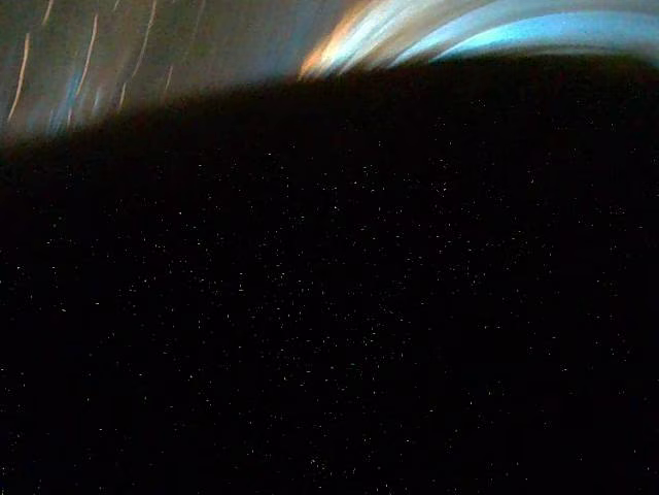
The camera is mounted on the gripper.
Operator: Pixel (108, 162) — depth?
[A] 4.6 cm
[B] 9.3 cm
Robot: [B]
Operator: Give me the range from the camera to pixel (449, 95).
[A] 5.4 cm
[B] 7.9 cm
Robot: [B]
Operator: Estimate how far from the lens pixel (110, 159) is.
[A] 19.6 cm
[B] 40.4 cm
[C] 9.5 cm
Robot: [C]
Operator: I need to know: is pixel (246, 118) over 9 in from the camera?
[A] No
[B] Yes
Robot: [A]
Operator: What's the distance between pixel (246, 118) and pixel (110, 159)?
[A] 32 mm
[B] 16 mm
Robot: [A]
